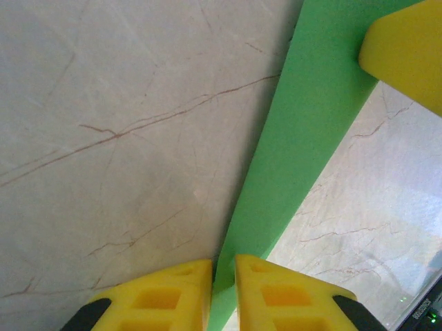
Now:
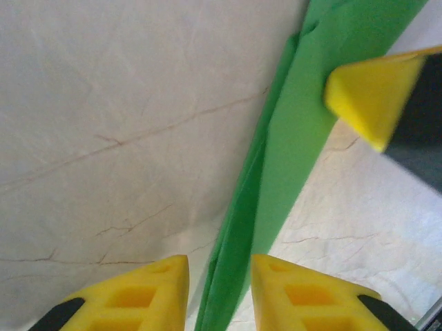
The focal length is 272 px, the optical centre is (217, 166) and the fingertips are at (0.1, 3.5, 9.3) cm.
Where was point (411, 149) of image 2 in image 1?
out of view
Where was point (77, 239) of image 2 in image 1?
[63, 263]
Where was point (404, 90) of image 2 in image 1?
out of view
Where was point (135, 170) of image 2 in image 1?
[137, 170]
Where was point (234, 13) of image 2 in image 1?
out of view
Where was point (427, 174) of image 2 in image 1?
out of view
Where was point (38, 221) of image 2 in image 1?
[6, 246]
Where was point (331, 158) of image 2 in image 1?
[355, 146]
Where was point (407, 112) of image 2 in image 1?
out of view
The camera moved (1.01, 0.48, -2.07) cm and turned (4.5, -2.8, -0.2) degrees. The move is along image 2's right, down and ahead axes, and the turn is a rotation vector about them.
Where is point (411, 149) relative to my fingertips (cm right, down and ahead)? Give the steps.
Match in image 1: out of view, so can't triangulate
Estimated depth ≈ 9.7 cm
Right of the camera = (x − centre x) × depth ÷ focal length = (411 − 217) × 9.7 ÷ 272 = 6.9 cm
Down from the camera = (y − centre y) × depth ÷ focal length = (149 − 166) × 9.7 ÷ 272 = -0.6 cm
Offset = (right, down, depth) − fingertips = (6.9, -0.6, 9.7) − (0.1, 3.5, 9.3) = (6.8, -4.1, 0.4) cm
Between the fingers? no
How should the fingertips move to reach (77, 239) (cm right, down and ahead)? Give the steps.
Match in image 1: (63, 263)
Lens distortion: small
With the camera's turn undone = (63, 263) rotated by (-4.5, 2.8, 0.2) degrees = (75, 284)
Shift in y = 284 − 239 = 45 px
Pixels from centre = 284 − 166 = 118 px
Depth = (focal length × move down − pixels from centre × move ahead) ÷ shift = (272 × 0.48 − 118 × (-2.07)) ÷ 45 = (130.56 − (-244.26)) ÷ 45 = 374.82 ÷ 45 = 8.3 cm
Right of the camera = (x − centre x) × depth ÷ focal length = (77 − 217) × 8.3 ÷ 272 = -4.3 cm
Down from the camera = (y − centre y) × depth ÷ focal length = (239 − 166) × 8.3 ÷ 272 = 2.2 cm
Offset = (right, down, depth) − fingertips = (-4.3, 2.2, 8.3) − (0.1, 3.5, 9.3) = (-4.4, -1.3, -1.0) cm
Between the fingers? maybe
